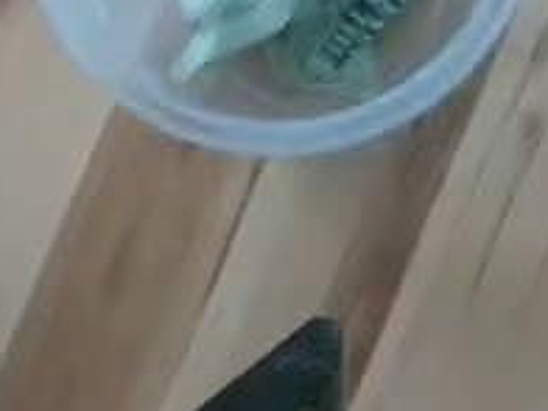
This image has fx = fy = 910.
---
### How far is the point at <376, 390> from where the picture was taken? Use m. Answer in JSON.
{"result_m": 0.225}

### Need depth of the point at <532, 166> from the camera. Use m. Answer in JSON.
{"result_m": 0.223}

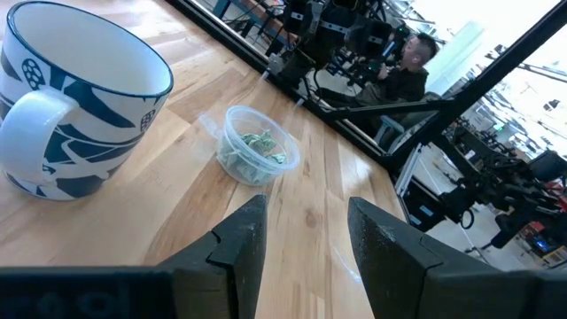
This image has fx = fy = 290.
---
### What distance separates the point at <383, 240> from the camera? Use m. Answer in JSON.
{"result_m": 0.081}

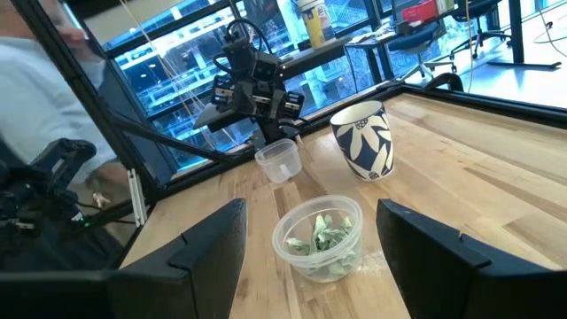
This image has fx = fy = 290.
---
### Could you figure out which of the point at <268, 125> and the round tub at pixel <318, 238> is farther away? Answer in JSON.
{"result": "point at <268, 125>"}

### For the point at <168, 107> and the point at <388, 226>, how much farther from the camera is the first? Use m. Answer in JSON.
{"result_m": 3.127}

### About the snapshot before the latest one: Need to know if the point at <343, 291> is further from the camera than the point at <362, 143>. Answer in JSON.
{"result": false}

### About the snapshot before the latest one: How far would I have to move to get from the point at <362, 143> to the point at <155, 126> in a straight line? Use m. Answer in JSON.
{"result_m": 0.597}

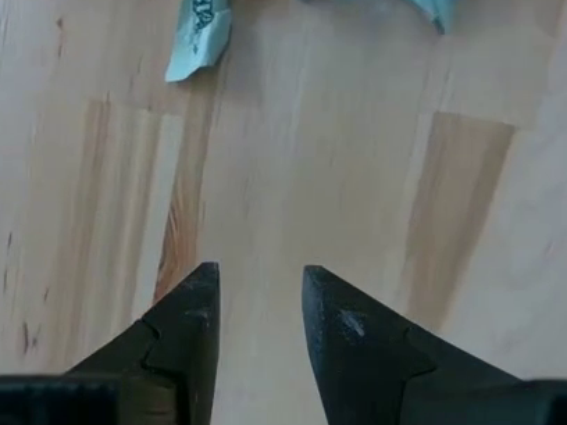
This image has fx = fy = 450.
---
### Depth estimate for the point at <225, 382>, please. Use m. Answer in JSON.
{"result_m": 0.183}

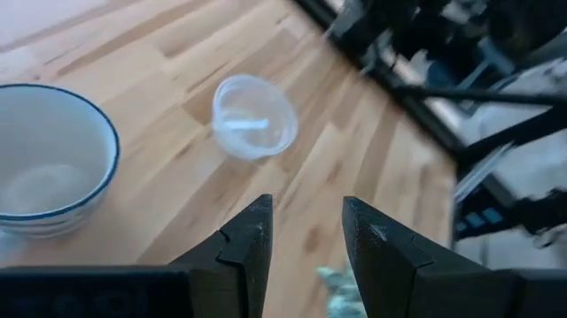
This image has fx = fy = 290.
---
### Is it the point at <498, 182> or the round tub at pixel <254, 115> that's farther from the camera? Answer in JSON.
{"result": "point at <498, 182>"}

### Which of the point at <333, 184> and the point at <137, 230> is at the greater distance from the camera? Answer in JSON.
{"result": "point at <333, 184>"}

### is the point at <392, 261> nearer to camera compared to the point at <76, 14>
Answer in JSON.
{"result": true}

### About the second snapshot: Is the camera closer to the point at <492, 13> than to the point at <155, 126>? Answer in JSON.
{"result": false}

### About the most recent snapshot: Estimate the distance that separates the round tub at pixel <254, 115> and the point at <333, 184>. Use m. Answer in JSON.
{"result_m": 0.154}

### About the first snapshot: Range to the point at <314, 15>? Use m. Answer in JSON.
{"result_m": 0.228}

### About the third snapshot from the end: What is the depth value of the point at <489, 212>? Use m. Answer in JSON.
{"result_m": 0.310}

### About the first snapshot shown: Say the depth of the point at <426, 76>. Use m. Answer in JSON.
{"result_m": 0.181}

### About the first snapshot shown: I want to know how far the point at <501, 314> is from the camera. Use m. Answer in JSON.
{"result_m": 0.221}

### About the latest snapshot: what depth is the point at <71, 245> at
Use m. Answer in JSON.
{"result_m": 0.239}

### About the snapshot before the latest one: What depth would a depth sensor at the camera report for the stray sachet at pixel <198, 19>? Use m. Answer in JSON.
{"result_m": 0.166}

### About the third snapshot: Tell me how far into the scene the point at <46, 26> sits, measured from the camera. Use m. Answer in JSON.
{"result_m": 0.612}

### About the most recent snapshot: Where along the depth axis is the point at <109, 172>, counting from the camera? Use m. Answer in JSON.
{"result_m": 0.181}

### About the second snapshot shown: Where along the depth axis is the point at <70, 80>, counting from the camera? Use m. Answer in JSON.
{"result_m": 0.144}

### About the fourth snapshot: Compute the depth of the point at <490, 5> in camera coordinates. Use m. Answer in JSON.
{"result_m": 0.178}

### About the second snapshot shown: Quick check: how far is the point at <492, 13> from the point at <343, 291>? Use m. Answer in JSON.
{"result_m": 4.360}

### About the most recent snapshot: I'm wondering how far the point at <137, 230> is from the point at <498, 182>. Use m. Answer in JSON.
{"result_m": 0.853}

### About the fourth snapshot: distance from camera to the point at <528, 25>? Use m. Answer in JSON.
{"result_m": 0.179}

